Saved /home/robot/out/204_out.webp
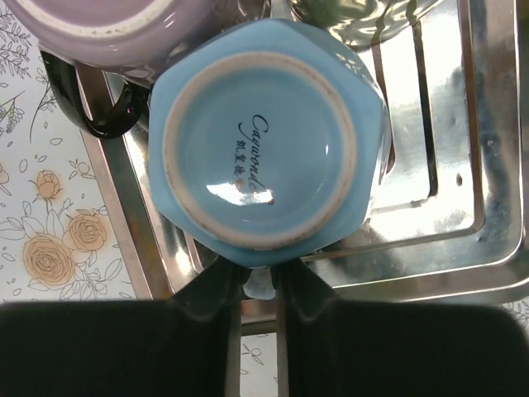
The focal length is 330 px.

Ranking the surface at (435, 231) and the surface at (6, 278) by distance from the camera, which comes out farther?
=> The surface at (6, 278) is further away.
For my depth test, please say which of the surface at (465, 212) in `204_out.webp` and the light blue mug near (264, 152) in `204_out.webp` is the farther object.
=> Probably the surface at (465, 212) in `204_out.webp`.
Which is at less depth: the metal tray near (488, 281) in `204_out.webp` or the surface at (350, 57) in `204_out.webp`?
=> The surface at (350, 57) in `204_out.webp` is nearer the lens.
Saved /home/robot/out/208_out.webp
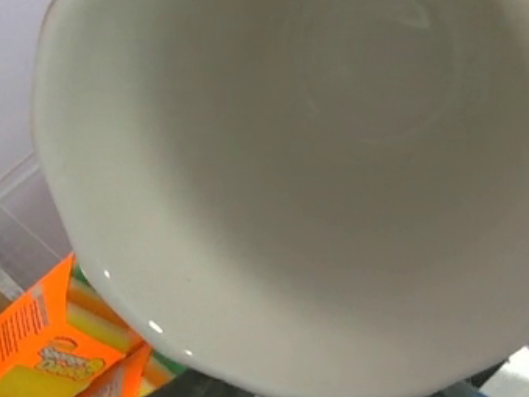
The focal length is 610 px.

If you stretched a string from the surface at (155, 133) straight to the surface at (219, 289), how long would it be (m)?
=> 0.028 meters
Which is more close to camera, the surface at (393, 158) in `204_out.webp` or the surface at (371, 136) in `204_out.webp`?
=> The surface at (371, 136) in `204_out.webp` is nearer the lens.
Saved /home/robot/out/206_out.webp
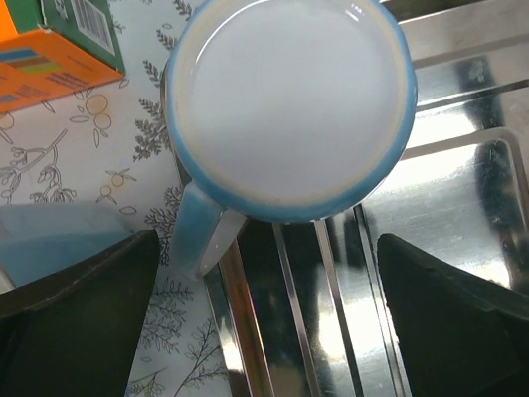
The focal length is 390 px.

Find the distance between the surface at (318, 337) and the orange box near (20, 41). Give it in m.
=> Straight line: 0.192 meters.
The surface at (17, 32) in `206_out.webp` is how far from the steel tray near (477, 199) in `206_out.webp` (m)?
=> Just about 0.219 meters.
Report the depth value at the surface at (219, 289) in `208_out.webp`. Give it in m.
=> Estimated at 0.105 meters.
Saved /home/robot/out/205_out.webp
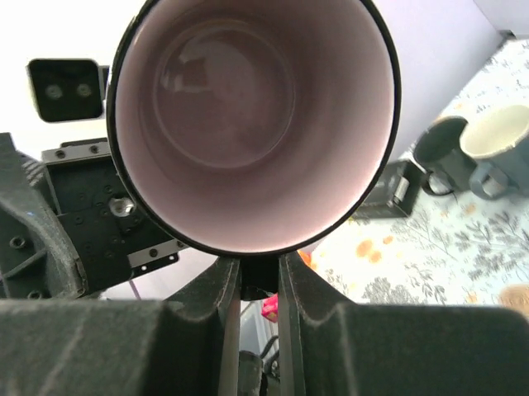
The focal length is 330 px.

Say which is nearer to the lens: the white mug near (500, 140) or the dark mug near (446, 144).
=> The white mug is the nearer one.
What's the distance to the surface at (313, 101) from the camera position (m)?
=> Maybe 0.138 meters.
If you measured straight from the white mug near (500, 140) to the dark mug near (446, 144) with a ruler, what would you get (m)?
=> The distance is about 0.113 meters.
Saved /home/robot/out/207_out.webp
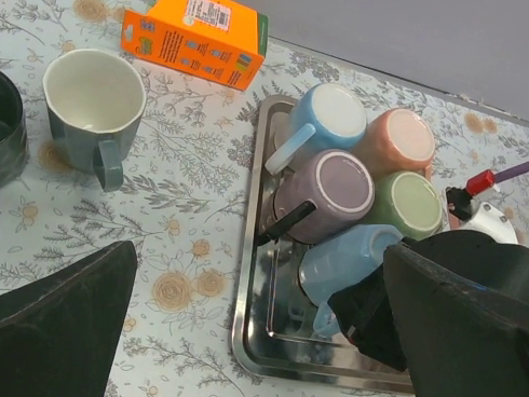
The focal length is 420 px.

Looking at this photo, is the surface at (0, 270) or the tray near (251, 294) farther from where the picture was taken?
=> The tray near (251, 294) is further.
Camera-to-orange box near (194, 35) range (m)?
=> 0.471 meters, roughly.
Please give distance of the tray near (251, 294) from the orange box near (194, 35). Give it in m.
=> I get 0.293 meters.
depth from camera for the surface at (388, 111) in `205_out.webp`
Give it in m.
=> Roughly 0.108 meters from the viewpoint.
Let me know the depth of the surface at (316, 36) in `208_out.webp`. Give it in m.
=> 0.109 meters from the camera.
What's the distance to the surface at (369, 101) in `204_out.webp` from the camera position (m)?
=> Roughly 0.084 meters from the viewpoint.
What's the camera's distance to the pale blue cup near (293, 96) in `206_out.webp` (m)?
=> I'd say 0.115 meters.
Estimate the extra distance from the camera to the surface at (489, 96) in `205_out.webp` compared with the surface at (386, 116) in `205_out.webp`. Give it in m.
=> By about 0.474 meters.
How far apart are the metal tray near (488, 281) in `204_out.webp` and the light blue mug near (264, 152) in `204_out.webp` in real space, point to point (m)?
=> 0.178 meters
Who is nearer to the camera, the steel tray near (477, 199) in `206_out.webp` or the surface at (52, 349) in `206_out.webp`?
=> That would be the surface at (52, 349) in `206_out.webp`.
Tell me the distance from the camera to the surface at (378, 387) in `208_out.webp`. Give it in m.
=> It's roughly 0.092 meters from the lens.
